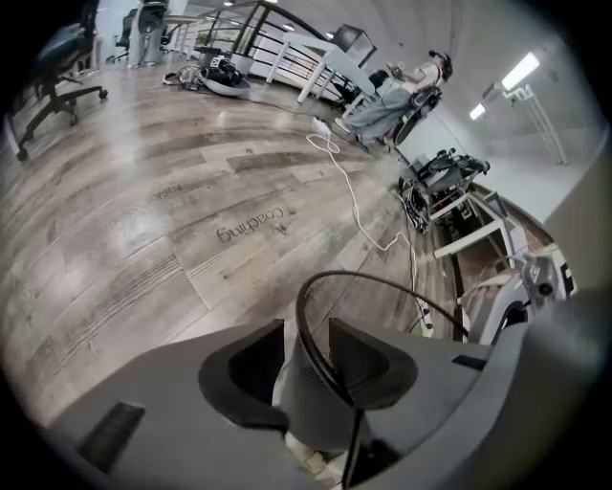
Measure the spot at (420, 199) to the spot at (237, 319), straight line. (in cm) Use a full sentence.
In the real scene, the spot at (420, 199) and the spot at (237, 319) are separated by 179.7cm, point to point.
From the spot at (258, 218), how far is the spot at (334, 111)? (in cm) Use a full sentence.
In the real scene, the spot at (258, 218) and the spot at (334, 111) are separated by 284.9cm, point to point.
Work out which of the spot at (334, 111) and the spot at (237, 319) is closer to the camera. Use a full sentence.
In the depth comparison of the spot at (334, 111) and the spot at (237, 319), the closer one is the spot at (237, 319).
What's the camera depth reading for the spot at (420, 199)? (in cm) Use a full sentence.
The distance from the camera to the spot at (420, 199) is 127.0cm.
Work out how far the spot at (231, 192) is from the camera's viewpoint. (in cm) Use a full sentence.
The distance from the camera to the spot at (231, 192) is 38.7cm.
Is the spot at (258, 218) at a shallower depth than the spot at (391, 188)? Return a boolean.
true
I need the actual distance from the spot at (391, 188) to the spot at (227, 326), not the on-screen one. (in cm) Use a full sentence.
The segment joining the spot at (391, 188) and the spot at (227, 326) has a length of 164.2cm.
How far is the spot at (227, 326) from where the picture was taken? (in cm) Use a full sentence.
The z-distance from the camera to the spot at (227, 326) is 25.1cm.
